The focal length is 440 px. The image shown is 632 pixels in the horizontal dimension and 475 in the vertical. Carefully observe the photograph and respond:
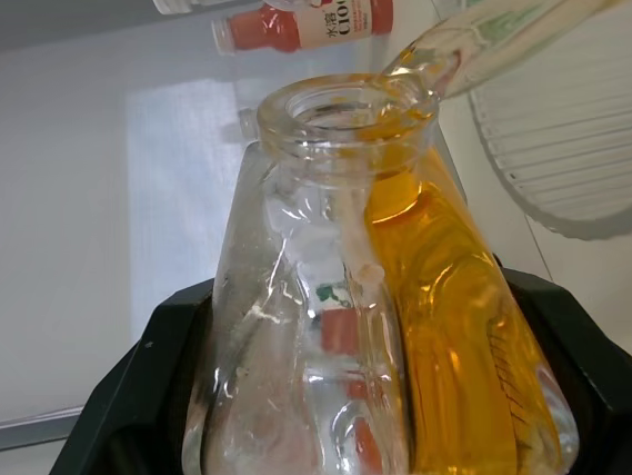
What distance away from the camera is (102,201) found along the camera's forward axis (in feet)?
1.945

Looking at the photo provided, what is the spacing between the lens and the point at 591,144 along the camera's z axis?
195mm

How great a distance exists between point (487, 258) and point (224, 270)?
0.157 feet

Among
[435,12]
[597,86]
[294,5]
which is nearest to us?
[597,86]

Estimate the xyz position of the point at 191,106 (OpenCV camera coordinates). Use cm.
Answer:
(-19.3, -20.3, 67.3)

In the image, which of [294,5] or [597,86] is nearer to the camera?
[597,86]

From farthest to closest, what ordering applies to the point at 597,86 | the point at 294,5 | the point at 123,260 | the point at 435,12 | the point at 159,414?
the point at 123,260
the point at 435,12
the point at 294,5
the point at 597,86
the point at 159,414

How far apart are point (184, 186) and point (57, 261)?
0.643ft

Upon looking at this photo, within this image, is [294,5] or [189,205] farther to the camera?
[189,205]

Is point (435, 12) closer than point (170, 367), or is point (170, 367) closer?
point (170, 367)

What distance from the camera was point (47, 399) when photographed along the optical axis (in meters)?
0.486

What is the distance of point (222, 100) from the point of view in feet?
2.214

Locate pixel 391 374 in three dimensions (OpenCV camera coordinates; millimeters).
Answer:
(12, 21, 67)

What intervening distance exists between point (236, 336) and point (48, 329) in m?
0.547

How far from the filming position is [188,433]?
2.49 inches

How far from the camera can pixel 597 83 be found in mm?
186

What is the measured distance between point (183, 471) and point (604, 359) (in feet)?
0.209

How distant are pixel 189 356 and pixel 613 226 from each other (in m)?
0.194

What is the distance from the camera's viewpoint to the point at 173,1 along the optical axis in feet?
0.822

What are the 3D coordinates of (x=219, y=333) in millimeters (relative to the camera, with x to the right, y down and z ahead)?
(-16, 16, 72)

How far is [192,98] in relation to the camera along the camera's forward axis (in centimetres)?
67.6

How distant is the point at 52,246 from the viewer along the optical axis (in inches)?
21.83
